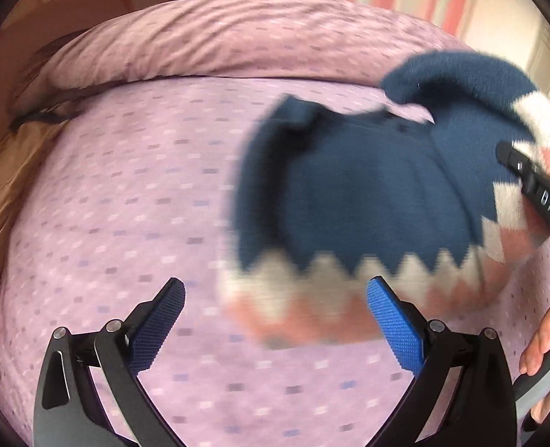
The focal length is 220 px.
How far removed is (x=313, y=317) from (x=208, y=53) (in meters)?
0.468

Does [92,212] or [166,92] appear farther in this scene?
[166,92]

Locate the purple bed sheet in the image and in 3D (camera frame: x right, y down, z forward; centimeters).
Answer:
[111, 220], at (-22.0, -0.2, 24.5)

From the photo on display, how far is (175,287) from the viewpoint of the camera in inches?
3.84

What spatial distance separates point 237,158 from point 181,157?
0.267ft

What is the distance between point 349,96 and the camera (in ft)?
1.199

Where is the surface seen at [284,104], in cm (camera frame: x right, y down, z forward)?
(1.3, -14.7, 25.2)

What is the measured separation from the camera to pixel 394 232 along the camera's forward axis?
7.90 inches

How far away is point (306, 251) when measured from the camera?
0.177 m

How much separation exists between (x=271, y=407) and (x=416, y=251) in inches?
8.02

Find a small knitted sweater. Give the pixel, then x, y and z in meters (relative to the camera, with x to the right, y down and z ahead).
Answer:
(347, 202), at (0.069, -0.020, 0.207)

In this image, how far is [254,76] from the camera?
39.1 cm

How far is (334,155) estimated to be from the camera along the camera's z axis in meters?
0.227

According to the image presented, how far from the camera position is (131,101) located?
0.365 meters

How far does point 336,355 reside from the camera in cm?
18.2

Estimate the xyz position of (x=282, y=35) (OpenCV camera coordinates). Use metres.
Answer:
(0.014, -0.361, 0.319)

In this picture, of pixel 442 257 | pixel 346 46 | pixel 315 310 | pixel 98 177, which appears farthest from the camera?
pixel 346 46

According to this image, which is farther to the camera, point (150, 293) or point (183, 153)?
point (183, 153)

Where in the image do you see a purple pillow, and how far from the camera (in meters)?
(238, 39), 0.320 meters

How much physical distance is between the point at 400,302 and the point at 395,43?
563 mm
